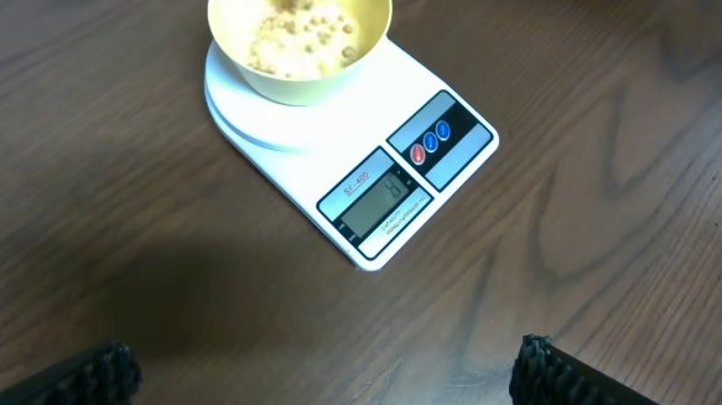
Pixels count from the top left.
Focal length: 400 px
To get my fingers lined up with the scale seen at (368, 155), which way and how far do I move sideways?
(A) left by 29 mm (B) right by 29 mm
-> B
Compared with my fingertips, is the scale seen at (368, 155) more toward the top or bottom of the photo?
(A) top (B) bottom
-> A
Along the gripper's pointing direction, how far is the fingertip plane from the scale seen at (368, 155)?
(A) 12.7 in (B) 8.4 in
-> B
